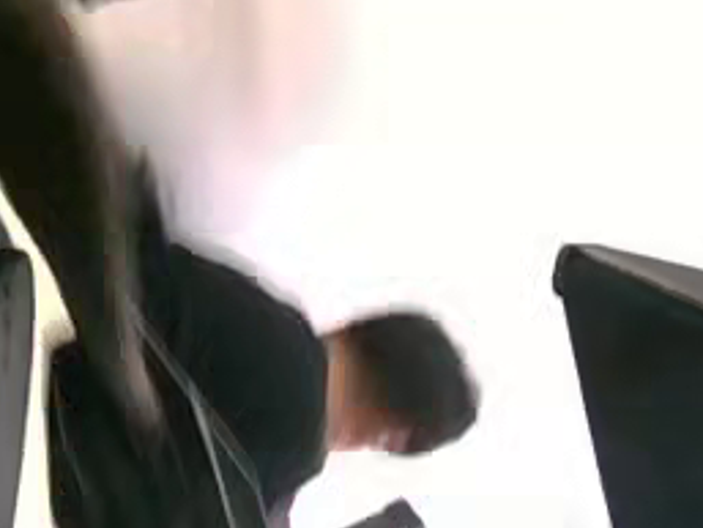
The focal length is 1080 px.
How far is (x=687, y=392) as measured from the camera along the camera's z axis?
8.0 cm

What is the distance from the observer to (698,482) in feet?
0.256

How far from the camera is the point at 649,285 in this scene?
87 mm

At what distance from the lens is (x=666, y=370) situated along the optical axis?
8.3cm
